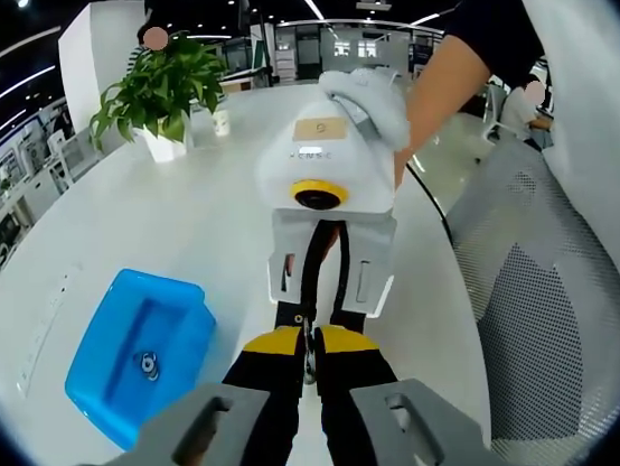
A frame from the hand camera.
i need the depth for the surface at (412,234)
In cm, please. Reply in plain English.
The surface at (412,234) appears at a camera distance of 29.4 centimeters.
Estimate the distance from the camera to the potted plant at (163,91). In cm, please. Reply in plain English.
Seen from the camera, the potted plant at (163,91) lies at a depth of 34.7 centimeters.
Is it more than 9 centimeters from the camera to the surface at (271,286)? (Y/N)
Y
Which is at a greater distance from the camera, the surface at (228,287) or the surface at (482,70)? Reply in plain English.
Ranking the surface at (228,287) and the surface at (482,70) by depth, the farther comes out as the surface at (228,287).
